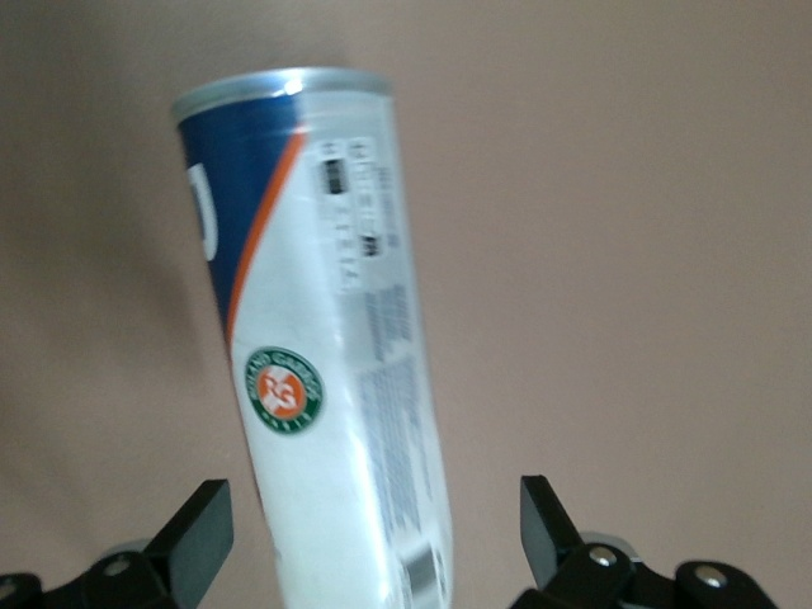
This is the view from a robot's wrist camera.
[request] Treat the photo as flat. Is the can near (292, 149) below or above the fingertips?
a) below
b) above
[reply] b
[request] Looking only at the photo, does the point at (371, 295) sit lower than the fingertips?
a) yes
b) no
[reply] b
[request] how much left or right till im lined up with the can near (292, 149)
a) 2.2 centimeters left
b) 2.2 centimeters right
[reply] a
